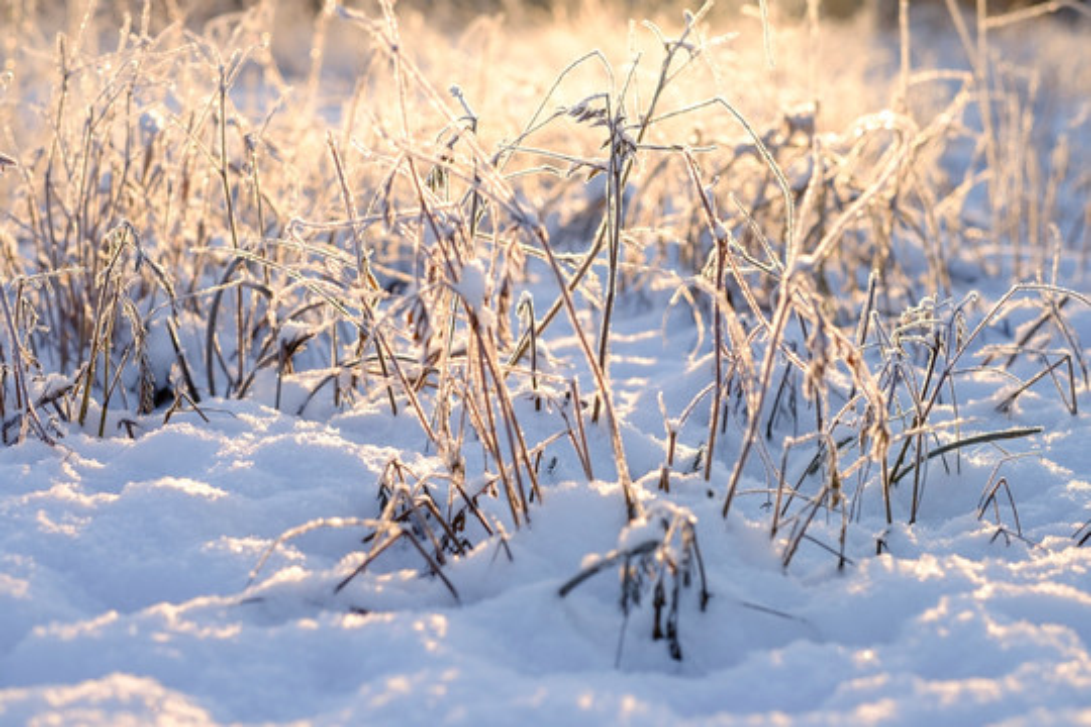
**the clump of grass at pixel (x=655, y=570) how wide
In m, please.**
0.15

